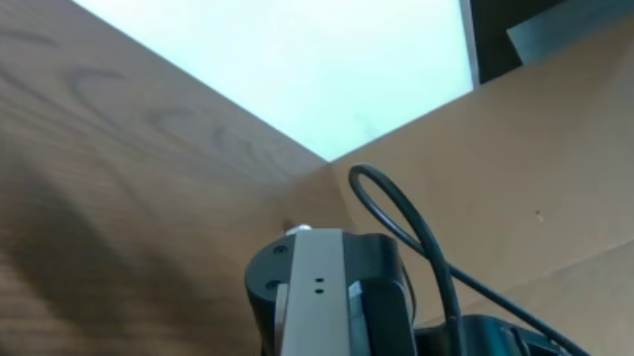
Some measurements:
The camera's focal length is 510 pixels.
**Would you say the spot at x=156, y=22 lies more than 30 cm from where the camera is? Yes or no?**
yes

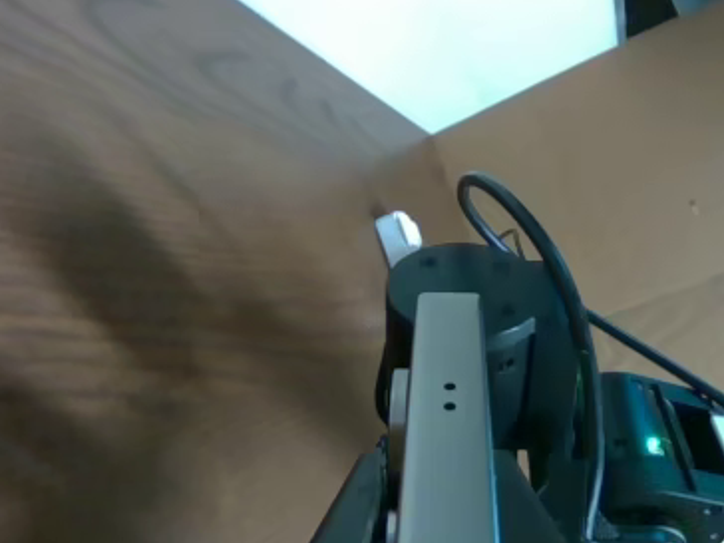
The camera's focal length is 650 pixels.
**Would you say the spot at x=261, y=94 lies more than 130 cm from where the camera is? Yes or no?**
no

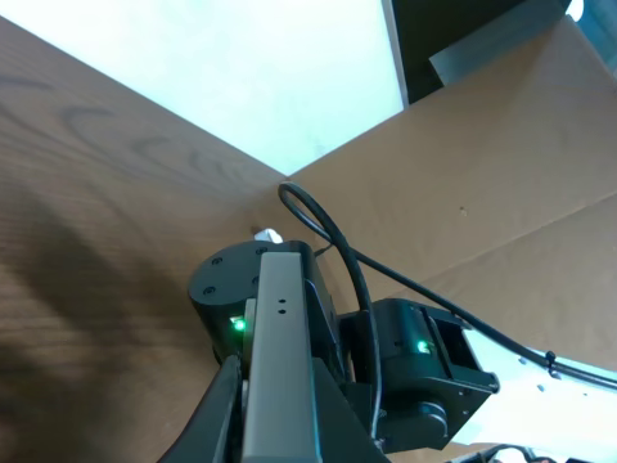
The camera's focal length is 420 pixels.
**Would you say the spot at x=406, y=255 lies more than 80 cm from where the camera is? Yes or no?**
yes

